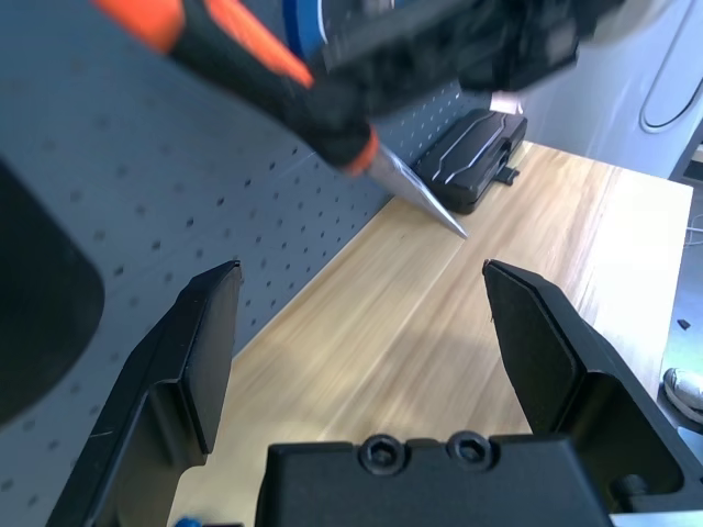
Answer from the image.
### Given the spot at x=556, y=105 and the spot at x=371, y=348, return the one farther from the camera.
A: the spot at x=556, y=105
B: the spot at x=371, y=348
A: the spot at x=556, y=105

### closest to cam between the spot at x=98, y=31 and the spot at x=185, y=433?
A: the spot at x=185, y=433
B: the spot at x=98, y=31
A: the spot at x=185, y=433

### Would you say the spot at x=323, y=331 is behind the spot at x=584, y=359, depth-wise, from the camera's view?
A: Yes
B: No
A: Yes

### I'd like the distance from the camera to the spot at x=98, y=174.
A: 18.7 cm
B: 30.5 cm
A: 18.7 cm

